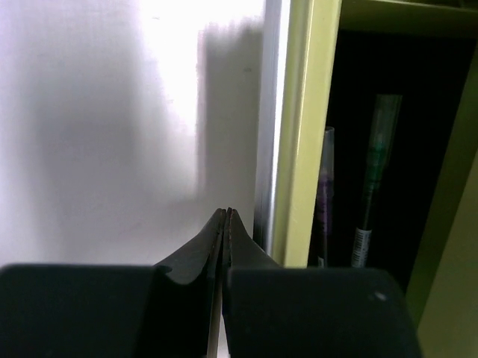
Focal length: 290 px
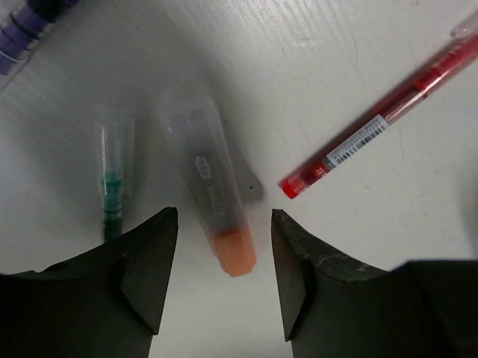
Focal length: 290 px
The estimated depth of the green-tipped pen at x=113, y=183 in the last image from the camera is one hundred thirty-three millimetres.
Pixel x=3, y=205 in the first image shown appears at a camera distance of one hundred fifty-two millimetres.
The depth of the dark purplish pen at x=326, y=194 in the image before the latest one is one hundred forty-nine millimetres.
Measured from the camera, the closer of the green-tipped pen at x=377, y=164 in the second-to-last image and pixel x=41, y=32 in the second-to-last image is pixel x=41, y=32 in the second-to-last image.
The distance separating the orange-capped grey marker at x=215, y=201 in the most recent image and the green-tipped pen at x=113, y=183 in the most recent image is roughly forty-eight millimetres.
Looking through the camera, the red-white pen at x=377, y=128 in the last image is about one hundred thirty-five millimetres away.
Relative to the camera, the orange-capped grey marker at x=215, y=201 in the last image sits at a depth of one hundred forty-four millimetres.
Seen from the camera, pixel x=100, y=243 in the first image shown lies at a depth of one hundred seventy-four millimetres.
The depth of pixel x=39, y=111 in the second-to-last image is one hundred forty-two millimetres.
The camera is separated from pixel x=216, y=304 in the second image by two hundred thirty-five millimetres.
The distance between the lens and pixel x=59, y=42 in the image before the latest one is one hundred thirty-four millimetres.
